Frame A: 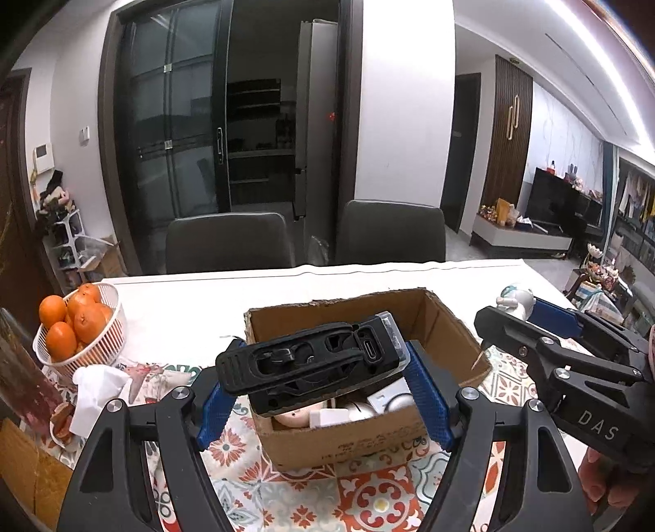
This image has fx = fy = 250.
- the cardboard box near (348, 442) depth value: 0.196 metres
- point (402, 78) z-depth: 0.997 metres
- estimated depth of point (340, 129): 1.255 metres
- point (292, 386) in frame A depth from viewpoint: 0.093 metres
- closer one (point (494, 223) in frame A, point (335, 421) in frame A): Point (335, 421) in frame A
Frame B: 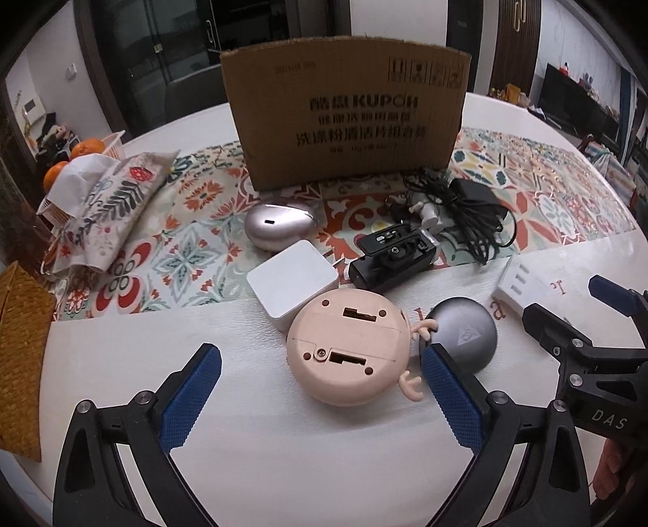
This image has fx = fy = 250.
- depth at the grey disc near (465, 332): 0.129 metres
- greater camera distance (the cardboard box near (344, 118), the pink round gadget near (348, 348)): The cardboard box
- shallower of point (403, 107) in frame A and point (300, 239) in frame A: Point (403, 107) in frame A
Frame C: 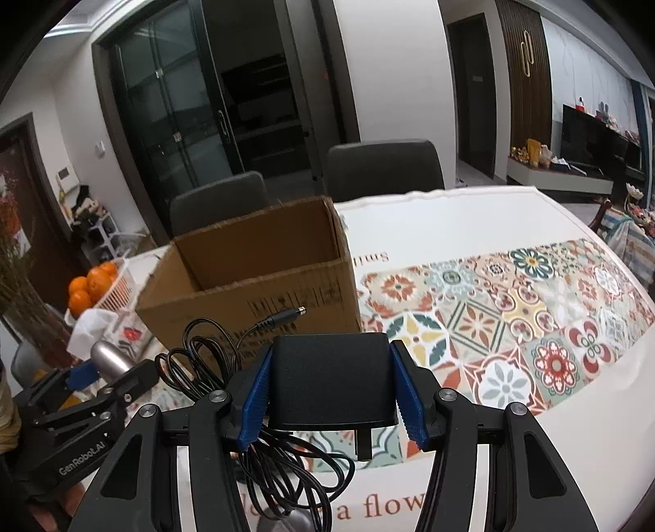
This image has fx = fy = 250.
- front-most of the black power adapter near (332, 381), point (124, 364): The black power adapter near (332, 381)
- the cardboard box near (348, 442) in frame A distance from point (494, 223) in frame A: 2.693 metres
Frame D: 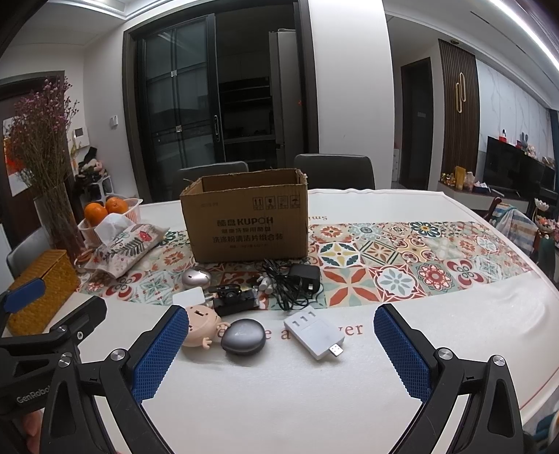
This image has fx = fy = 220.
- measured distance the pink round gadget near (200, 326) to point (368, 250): 0.357 metres
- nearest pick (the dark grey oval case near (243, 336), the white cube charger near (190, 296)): The dark grey oval case
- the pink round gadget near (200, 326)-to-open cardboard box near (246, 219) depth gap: 0.140 metres
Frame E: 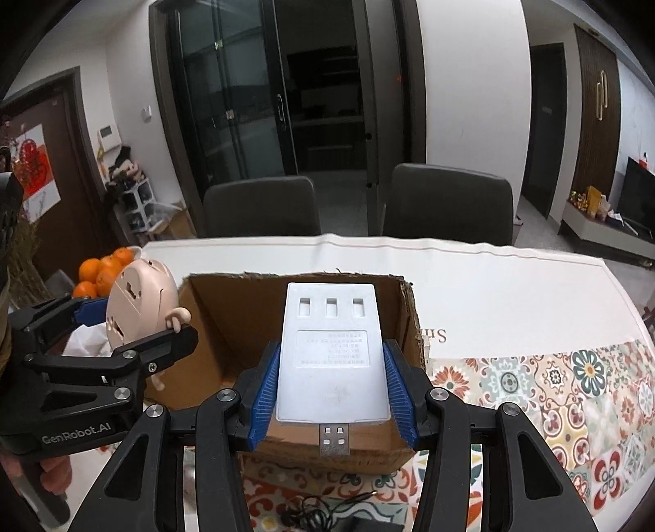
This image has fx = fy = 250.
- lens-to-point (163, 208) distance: 1.424 metres
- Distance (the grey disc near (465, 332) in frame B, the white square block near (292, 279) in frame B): 0.115 metres
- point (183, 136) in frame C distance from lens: 1.191 metres
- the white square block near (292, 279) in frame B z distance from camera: 0.163 metres
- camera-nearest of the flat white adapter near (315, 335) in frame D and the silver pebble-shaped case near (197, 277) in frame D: The flat white adapter
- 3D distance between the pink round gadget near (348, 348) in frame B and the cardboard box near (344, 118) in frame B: 0.187 metres
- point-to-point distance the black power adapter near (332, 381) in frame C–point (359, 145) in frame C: 0.795 metres
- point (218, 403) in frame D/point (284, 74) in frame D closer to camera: Point (218, 403) in frame D
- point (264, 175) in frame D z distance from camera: 0.501 metres
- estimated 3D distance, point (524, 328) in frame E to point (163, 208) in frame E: 1.943 metres
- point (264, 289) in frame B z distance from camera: 0.160 metres
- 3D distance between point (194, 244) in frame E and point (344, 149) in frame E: 2.791 metres
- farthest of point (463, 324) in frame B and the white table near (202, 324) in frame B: The white table near (202, 324) in frame B
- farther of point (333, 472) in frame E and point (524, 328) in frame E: Point (524, 328) in frame E
